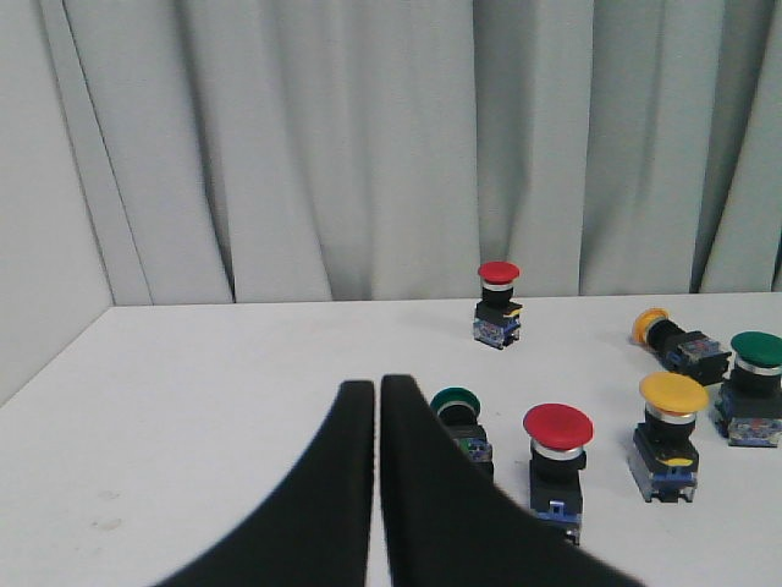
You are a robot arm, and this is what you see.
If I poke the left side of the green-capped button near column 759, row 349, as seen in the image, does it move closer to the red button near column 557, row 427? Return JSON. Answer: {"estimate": "no"}
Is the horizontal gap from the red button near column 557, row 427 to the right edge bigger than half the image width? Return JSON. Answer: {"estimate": "no"}
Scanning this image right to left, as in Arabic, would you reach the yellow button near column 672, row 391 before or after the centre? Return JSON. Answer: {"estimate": "before"}
